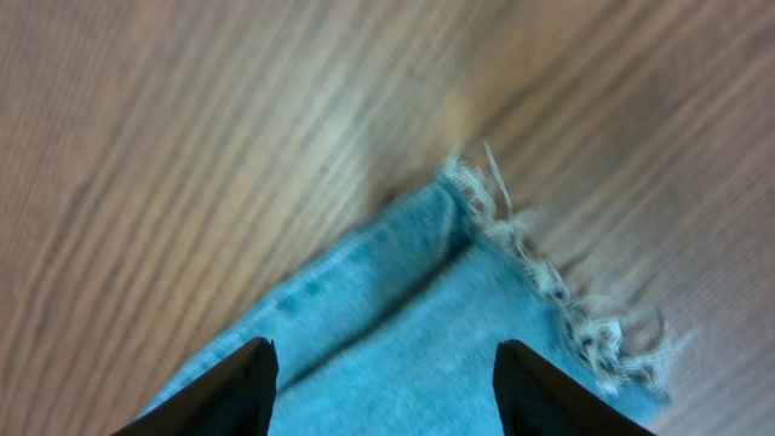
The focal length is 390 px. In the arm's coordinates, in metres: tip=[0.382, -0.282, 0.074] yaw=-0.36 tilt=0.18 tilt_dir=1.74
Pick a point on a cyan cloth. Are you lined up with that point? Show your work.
Cyan cloth: at (389, 321)
Going straight down, the gripper lands at: (400, 248)
Offset right in the picture ≈ -0.005 m
Offset up in the picture ≈ -0.036 m
Picture right, in the arm's axes = (cos(yaw), sin(yaw)) = (cos(-0.36), sin(-0.36)) = (0.936, -0.352)
Picture up, in the arm's axes = (-sin(yaw), cos(yaw)) = (0.352, 0.936)
Move = offset right * picture right + offset up * picture up = -0.005 * (0.936, -0.352) + (-0.036) * (0.352, 0.936) = (-0.017, -0.032) m
Goal = tip + move = (0.382, -0.282) + (-0.017, -0.032) = (0.365, -0.314) m
Length of the move = sqrt((-0.017)^2 + (-0.032)^2) = 0.036 m
Lined up (within 0.02 m)? 0.036 >= 0.02, so no
